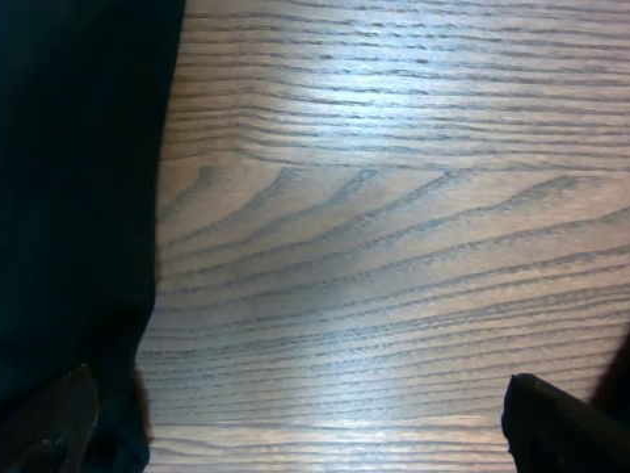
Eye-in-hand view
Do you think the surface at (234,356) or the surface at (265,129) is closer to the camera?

surface at (265,129)

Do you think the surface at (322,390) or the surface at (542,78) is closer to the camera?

surface at (542,78)

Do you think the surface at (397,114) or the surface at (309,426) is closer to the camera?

surface at (397,114)

